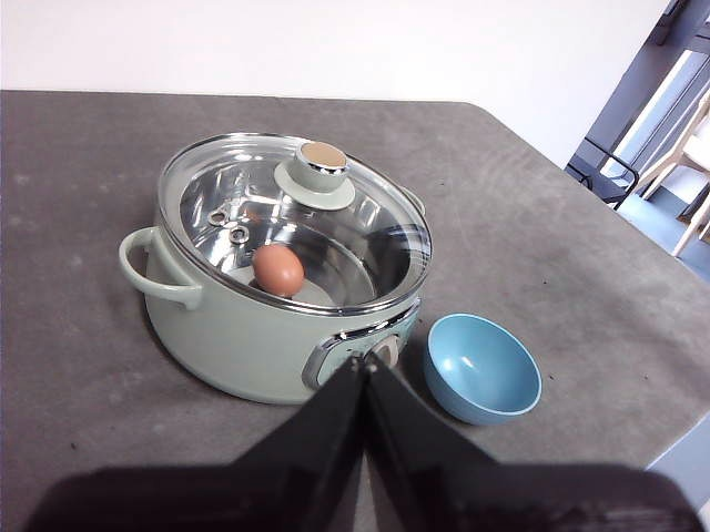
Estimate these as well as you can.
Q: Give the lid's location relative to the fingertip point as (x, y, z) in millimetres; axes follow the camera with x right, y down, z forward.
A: [-115, -94, 331]
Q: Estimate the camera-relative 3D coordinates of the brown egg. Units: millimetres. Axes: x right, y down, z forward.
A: [-76, 7, 463]
